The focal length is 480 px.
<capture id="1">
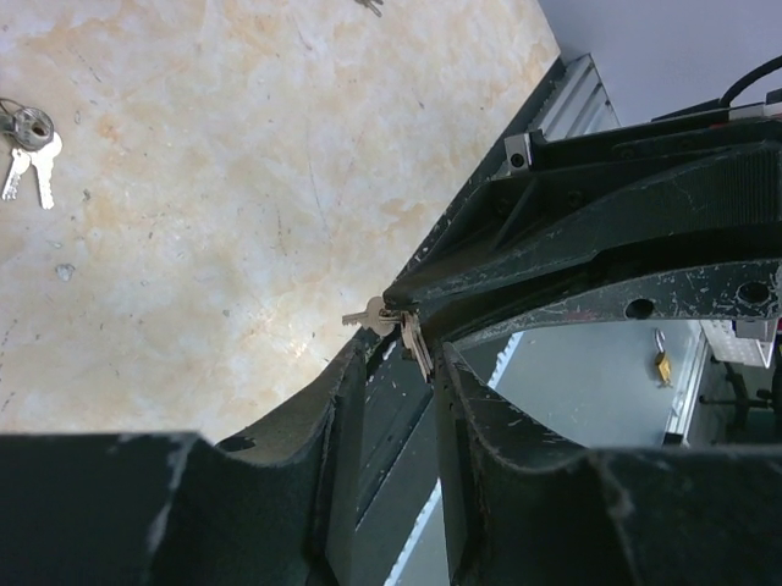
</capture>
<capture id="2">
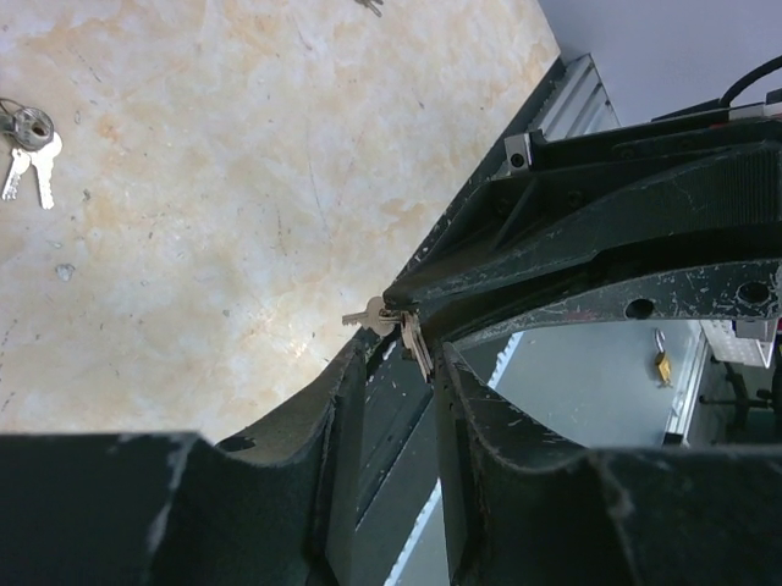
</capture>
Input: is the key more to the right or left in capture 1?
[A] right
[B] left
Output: [B] left
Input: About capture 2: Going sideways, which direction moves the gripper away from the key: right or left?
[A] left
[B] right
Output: [B] right
